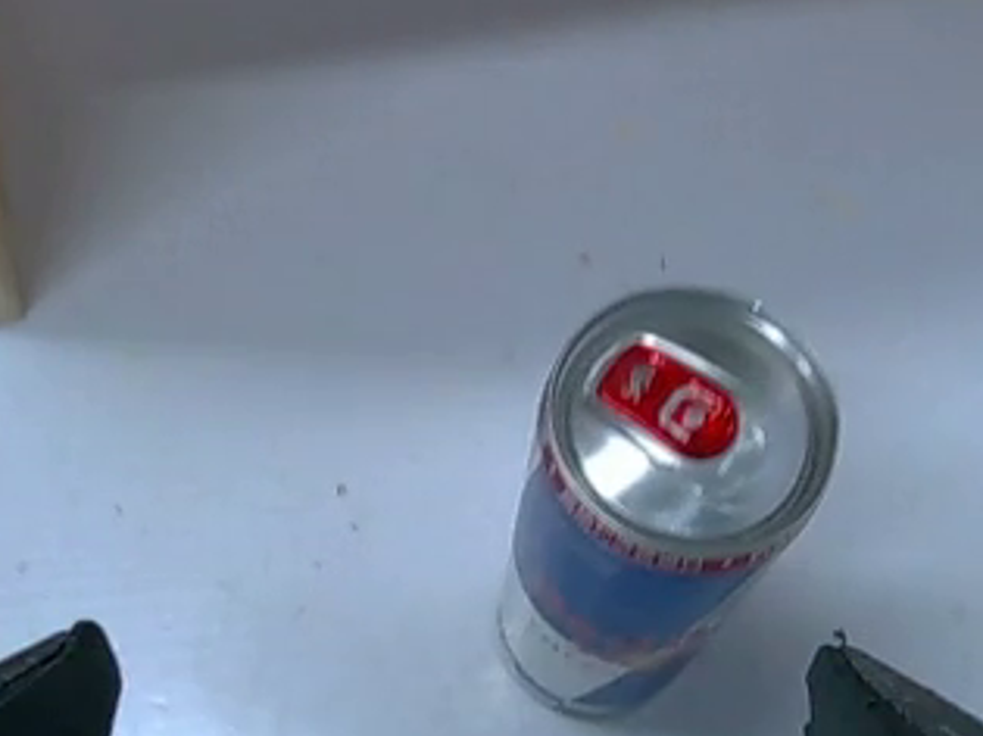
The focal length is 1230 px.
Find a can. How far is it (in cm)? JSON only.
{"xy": [684, 419], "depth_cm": 21.0}
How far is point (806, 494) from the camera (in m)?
0.208
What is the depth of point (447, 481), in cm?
34.6
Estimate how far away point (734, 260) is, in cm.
37.7
